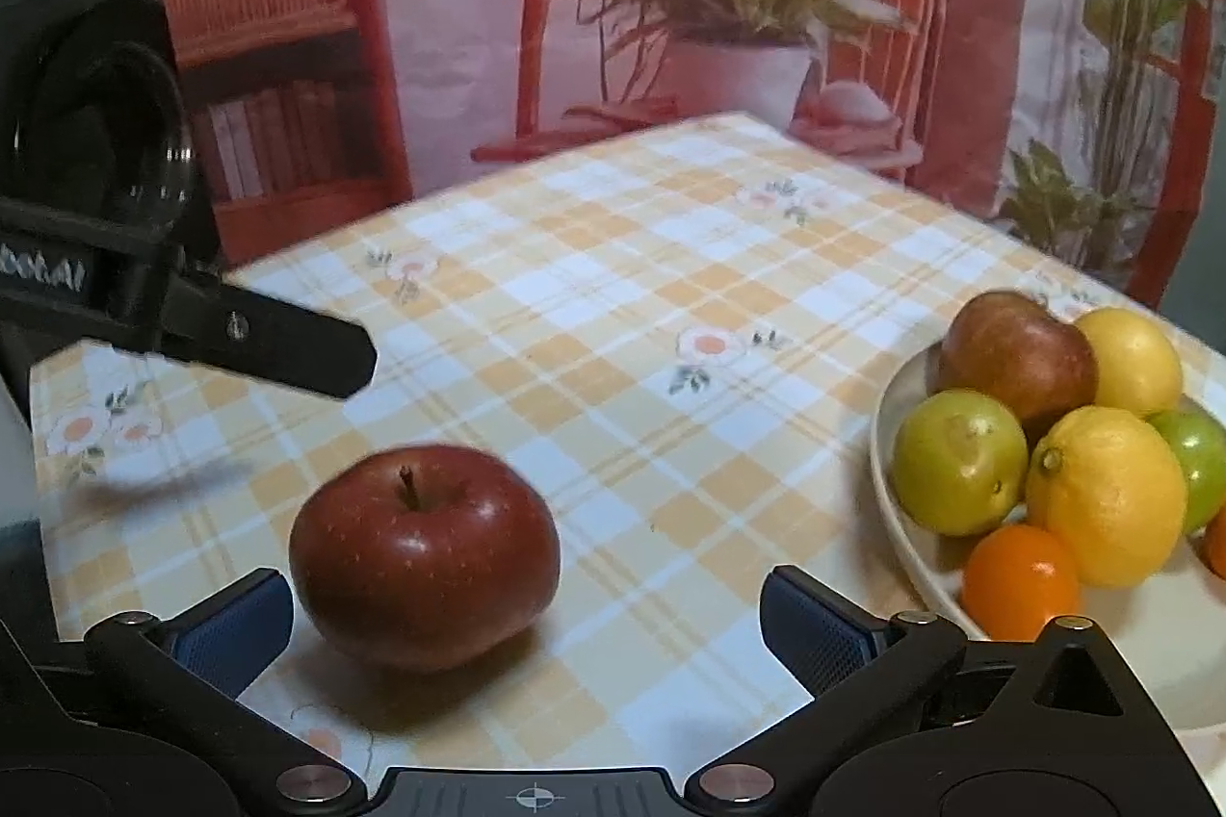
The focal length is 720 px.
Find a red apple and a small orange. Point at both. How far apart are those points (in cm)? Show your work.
Red apple: at (423, 554), depth ≈ 16.1 cm
Small orange: at (1022, 572), depth ≈ 16.1 cm
Offset across the image ≈ 16.1 cm
Depth offset = 16.1 - 16.1 = 0.0 cm
Straight-line distance = √(offset across the image² + depth offset²) = √(16.1² + 0.0²) = 16.1 cm
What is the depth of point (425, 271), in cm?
38.1
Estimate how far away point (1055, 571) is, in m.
0.157
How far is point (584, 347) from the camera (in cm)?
31.7
